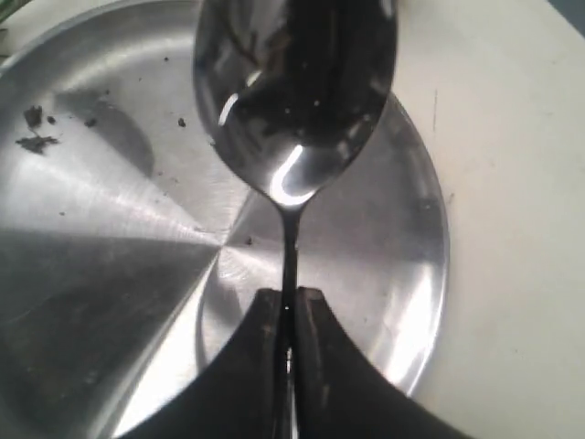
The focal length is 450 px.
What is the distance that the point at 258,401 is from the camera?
6.8 cm

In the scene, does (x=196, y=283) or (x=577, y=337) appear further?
(x=577, y=337)

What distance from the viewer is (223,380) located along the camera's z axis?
0.07m

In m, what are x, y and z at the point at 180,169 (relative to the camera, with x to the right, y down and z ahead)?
(-0.057, -0.017, 0.234)

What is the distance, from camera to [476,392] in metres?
0.28

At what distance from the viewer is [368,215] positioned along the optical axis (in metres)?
0.26

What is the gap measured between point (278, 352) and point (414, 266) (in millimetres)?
190

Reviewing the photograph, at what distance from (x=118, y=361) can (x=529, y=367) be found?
0.843 feet

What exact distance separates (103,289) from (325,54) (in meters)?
0.17

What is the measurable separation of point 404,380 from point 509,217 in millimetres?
135

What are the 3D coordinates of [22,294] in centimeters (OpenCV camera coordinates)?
(-12.4, 4.2, 21.0)

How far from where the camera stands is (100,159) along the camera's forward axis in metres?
0.22

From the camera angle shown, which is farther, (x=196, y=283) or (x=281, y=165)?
(x=196, y=283)

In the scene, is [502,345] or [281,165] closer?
[281,165]

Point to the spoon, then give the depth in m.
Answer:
(293, 91), 0.111 m

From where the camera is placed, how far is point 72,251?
217mm

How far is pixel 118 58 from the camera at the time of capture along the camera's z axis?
22.7 cm

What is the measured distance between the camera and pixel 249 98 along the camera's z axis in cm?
11.2
